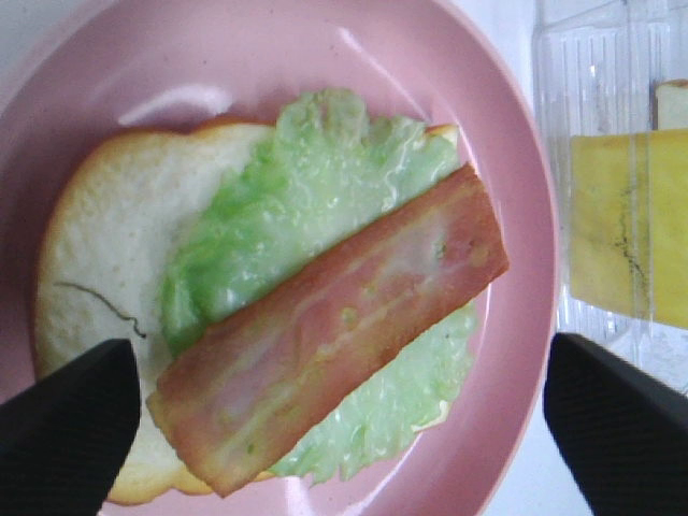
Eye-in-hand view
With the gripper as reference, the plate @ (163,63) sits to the left.
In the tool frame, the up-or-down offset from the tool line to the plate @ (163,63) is 2.5 inches up.
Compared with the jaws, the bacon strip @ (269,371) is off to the left.
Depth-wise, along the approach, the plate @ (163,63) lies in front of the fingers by 1.7 inches.
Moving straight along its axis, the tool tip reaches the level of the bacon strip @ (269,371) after 0.8 inches.
